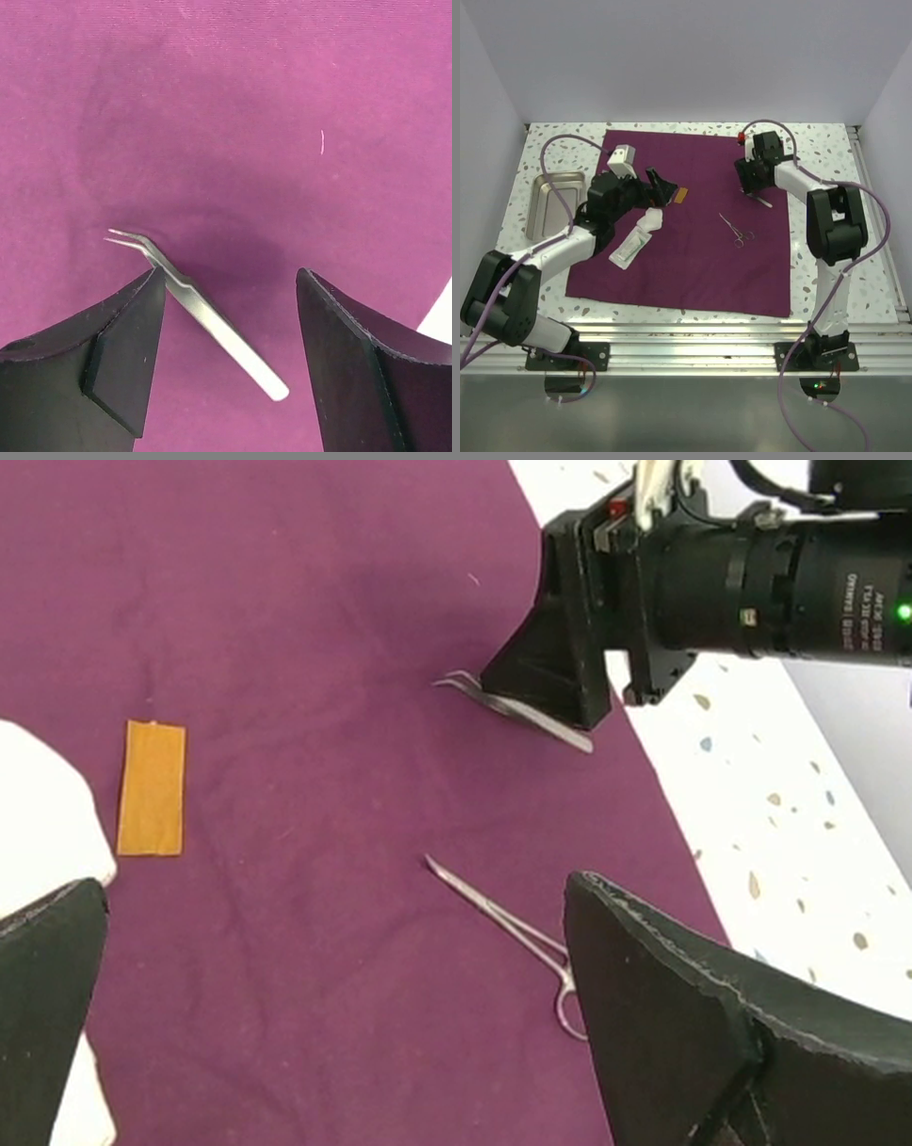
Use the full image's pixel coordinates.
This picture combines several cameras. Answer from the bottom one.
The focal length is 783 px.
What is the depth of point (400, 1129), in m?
0.313
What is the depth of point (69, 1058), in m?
0.128
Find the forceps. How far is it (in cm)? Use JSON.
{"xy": [509, 923], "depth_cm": 38.7}
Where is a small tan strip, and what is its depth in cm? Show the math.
Location: (150, 785)
Endpoints: (121, 788), (182, 790)
Size in the image = √((182 - 121)² + (790 - 788)²) = 61 px
Physical size ≈ 2.5 cm
Distance = focal length · physical size / size in the image = 783 · 2.5 / 61 = 32.1 cm
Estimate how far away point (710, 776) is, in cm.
53.8
